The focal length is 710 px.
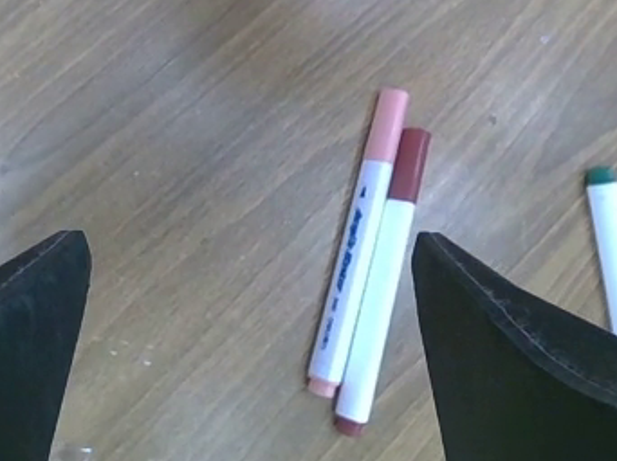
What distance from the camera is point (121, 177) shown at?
0.258m

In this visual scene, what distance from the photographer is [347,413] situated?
277 mm

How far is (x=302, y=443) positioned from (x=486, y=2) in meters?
0.200

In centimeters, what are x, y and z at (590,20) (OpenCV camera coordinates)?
(12.9, -9.6, 32.0)

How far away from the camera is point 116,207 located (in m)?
0.258

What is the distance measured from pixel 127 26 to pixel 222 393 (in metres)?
0.143

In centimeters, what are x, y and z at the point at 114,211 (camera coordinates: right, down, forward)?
(-7.1, -0.7, 25.7)

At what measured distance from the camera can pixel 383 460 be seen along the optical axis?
0.293 metres

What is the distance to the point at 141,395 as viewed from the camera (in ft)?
0.861

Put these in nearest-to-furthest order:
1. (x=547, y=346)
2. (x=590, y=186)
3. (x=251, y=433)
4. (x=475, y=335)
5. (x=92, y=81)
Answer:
(x=547, y=346)
(x=475, y=335)
(x=92, y=81)
(x=251, y=433)
(x=590, y=186)

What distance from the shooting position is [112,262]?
0.258 meters

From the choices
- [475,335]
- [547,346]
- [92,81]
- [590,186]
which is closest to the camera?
[547,346]

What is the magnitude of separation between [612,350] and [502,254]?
0.224 meters

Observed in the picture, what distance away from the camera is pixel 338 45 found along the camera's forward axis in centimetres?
28.3

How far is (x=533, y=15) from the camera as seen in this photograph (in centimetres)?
31.1

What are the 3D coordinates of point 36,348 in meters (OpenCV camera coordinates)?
(-0.046, 0.020, 0.120)

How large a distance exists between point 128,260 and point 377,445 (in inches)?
4.87

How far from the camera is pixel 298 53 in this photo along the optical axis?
27.8 cm

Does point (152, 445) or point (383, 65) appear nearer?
point (152, 445)

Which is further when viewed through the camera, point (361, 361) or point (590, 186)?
point (590, 186)

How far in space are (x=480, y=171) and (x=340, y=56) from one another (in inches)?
3.09
